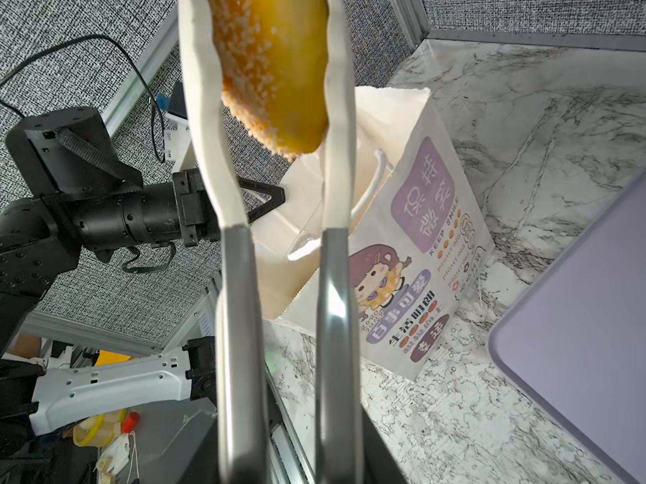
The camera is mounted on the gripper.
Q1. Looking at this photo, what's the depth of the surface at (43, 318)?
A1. About 0.611 metres.

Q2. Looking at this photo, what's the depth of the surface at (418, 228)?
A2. About 0.275 metres.

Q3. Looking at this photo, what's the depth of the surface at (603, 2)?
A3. About 0.478 metres.

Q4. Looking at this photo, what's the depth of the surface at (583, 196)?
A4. About 0.409 metres.

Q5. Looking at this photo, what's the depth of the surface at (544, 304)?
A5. About 0.380 metres.

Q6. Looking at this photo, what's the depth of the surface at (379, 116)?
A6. About 0.310 metres.

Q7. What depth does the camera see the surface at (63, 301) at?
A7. About 0.620 metres.

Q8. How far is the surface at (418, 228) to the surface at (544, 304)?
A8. About 0.220 metres.

